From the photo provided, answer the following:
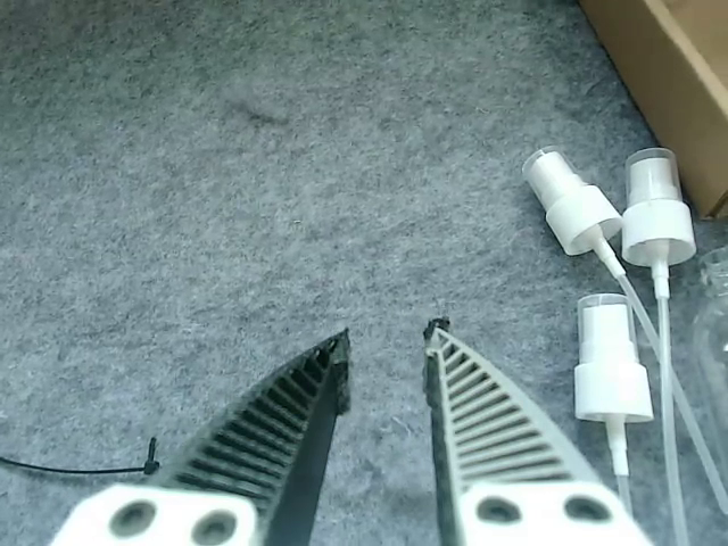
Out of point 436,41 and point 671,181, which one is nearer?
point 671,181

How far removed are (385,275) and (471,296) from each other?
3.7cm

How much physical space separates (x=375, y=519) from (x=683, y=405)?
0.372ft

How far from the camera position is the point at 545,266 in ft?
0.672

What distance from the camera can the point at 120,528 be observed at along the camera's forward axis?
0.071 m

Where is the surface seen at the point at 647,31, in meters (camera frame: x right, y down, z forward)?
(0.108, -0.092, 0.196)

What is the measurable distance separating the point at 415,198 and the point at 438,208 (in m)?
0.011

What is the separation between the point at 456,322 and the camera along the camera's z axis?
0.666 ft

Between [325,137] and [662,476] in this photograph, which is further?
[325,137]

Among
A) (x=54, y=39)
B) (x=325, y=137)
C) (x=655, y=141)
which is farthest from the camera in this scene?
(x=54, y=39)

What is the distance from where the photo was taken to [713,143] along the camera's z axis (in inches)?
6.96

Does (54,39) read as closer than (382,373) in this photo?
No

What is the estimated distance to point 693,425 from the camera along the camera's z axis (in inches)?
6.87

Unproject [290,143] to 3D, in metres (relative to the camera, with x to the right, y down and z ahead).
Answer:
(-0.036, -0.063, 0.252)

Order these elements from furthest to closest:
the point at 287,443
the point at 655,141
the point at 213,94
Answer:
the point at 213,94, the point at 655,141, the point at 287,443

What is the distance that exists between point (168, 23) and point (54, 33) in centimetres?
8.1

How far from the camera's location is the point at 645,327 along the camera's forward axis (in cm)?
18.8

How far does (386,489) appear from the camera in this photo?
0.605 feet

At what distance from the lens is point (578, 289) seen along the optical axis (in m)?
0.199

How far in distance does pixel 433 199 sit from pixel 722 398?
12.9cm

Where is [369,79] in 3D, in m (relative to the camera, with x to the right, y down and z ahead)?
(0.003, -0.097, 0.258)

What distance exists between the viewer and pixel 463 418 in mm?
102

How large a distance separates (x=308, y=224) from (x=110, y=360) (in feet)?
0.345
